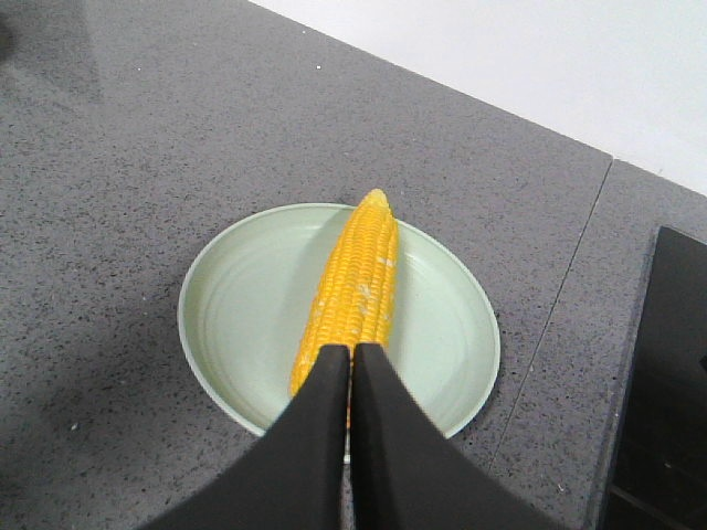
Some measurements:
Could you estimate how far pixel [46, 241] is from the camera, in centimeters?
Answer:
The camera is 36.6 centimeters from pixel [46, 241].
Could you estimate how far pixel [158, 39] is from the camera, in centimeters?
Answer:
The camera is 60.5 centimeters from pixel [158, 39].
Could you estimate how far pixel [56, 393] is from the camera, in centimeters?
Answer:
The camera is 29.2 centimeters from pixel [56, 393].
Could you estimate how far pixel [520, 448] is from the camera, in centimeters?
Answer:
The camera is 31.8 centimeters from pixel [520, 448].
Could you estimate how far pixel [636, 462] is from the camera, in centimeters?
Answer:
The camera is 32.3 centimeters from pixel [636, 462].
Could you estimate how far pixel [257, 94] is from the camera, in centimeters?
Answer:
The camera is 55.8 centimeters from pixel [257, 94].
